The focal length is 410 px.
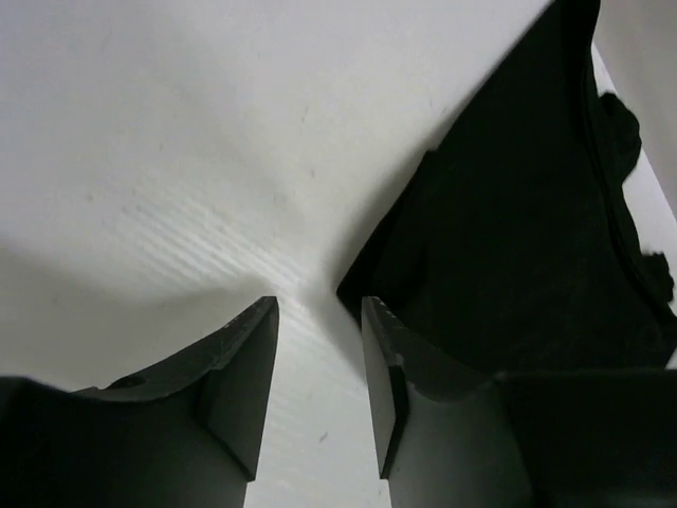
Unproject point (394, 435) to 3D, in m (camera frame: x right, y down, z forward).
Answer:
(0.012, 0.033, 0.076)

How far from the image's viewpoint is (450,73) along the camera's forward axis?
238mm

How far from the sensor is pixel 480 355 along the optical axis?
0.258 meters

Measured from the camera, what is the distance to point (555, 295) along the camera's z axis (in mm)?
311

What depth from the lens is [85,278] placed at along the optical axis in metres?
0.137

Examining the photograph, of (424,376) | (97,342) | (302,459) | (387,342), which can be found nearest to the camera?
(424,376)

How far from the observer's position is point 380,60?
0.207 metres

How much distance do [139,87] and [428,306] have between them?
172mm

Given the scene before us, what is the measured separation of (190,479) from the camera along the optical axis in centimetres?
6.8

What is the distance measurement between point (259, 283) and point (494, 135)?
180 mm

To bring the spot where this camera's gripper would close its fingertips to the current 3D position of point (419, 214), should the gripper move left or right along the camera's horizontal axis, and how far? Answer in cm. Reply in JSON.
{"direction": "right", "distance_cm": 5.3}

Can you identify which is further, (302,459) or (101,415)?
(302,459)

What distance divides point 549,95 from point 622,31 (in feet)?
0.389

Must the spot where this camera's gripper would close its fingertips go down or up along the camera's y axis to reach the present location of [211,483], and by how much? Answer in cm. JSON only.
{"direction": "down", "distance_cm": 2.4}

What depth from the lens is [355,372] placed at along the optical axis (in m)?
0.207

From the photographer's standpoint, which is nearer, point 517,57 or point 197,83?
point 197,83

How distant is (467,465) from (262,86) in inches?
6.45

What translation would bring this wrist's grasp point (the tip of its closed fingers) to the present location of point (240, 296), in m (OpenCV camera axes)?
(-0.032, -0.001, 0.020)

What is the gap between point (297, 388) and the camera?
18.7 cm

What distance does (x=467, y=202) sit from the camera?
245 millimetres

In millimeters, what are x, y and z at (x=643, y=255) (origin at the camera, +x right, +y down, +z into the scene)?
(305, -4, 398)

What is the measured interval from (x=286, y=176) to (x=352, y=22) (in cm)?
8.5

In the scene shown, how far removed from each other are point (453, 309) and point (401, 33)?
0.154 meters

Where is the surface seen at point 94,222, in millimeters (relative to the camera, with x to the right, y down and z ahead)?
(-80, -13, 138)

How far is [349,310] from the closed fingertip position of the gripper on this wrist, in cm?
5.5

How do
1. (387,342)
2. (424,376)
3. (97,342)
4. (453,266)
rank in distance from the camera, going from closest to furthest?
(424,376)
(387,342)
(97,342)
(453,266)

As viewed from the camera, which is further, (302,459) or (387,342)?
(302,459)
